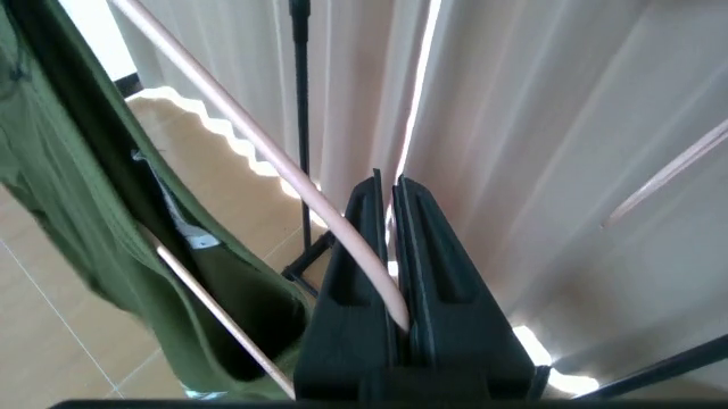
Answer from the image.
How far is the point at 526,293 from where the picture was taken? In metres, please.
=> 0.911
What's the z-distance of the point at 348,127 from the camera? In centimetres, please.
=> 86.4
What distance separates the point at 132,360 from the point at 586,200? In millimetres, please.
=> 1127
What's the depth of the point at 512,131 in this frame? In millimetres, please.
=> 646
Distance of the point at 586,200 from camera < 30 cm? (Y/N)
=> N
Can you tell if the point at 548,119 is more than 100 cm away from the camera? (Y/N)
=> N
